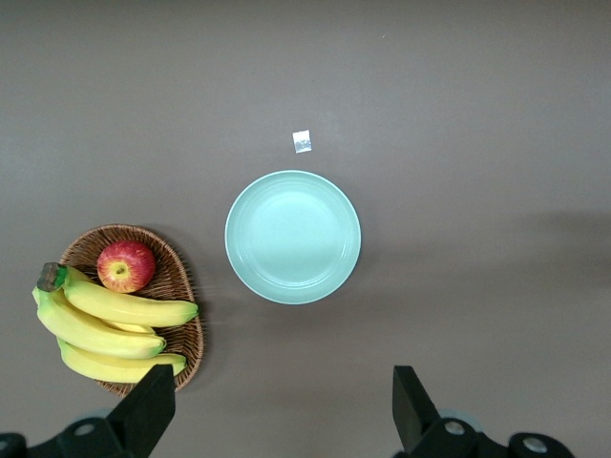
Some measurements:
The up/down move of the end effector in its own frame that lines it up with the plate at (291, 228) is 3 cm up.
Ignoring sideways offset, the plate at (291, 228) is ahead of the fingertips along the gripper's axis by 40 cm.
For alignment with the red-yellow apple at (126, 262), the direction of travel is left.
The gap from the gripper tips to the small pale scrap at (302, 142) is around 43 cm.
